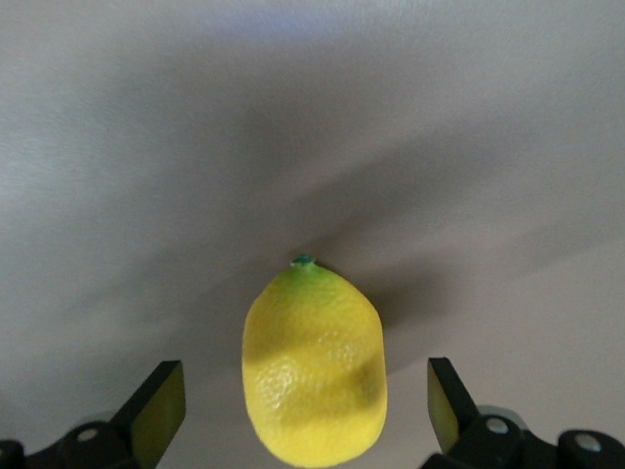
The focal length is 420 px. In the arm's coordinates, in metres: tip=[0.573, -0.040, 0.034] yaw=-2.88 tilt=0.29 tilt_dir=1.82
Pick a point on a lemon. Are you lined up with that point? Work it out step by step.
Lemon: pixel (314, 369)
Spot straight below the gripper: (307, 364)
Offset right in the picture ≈ 0.003 m
Offset up in the picture ≈ 0.005 m
Picture right, in the arm's axes = (cos(yaw), sin(yaw)) = (cos(-2.88), sin(-2.88)) = (-0.966, -0.259)
Picture up, in the arm's axes = (-sin(yaw), cos(yaw)) = (0.259, -0.966)
Move = offset right × picture right + offset up × picture up = 0.003 × (-0.966, -0.259) + 0.005 × (0.259, -0.966) = (-0.002, -0.006) m
Target = tip + move = (0.573, -0.040) + (-0.002, -0.006) = (0.571, -0.046) m
Length of the move = √((-0.002)² + (-0.006)²) = 0.006 m
Lined up (within 0.02 m)? 0.006 < 0.02, so yes
